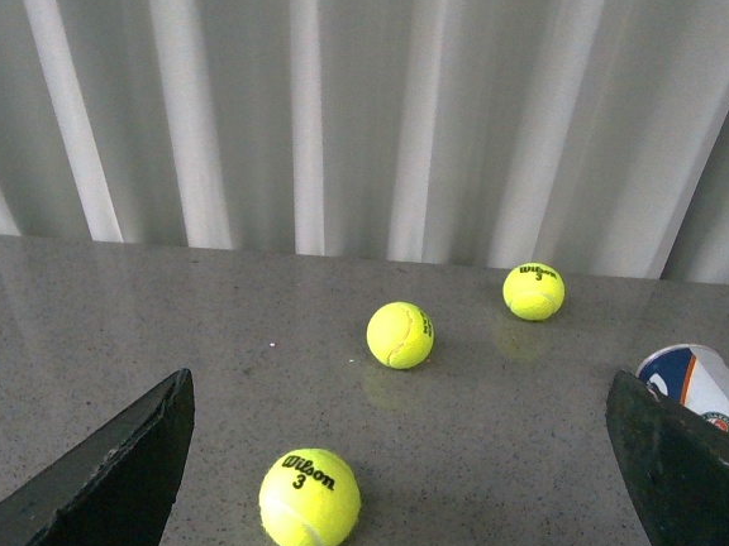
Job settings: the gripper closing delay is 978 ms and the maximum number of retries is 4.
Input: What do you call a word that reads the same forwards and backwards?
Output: A palindrome
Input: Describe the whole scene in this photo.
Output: Bright yellow-green balls are spread out on a dark, speckled surface, with a blue, white and orange can lying at the right edge. A pale, pleated curtain hangs behind them. Two dark gripper fingers reach in from the lower left and lower right.
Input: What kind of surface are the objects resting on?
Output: A dark grey, speckled, slightly shiny surface
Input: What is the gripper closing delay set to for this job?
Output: The gripper closing delay is set to 978 ms.
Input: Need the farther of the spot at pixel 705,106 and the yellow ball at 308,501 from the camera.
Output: spot at pixel 705,106
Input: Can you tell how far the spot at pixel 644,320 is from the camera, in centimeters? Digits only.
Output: 63.4
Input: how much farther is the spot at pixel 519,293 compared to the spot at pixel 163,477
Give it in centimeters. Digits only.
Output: 50.6
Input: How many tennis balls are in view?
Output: There are three tennis balls in view.
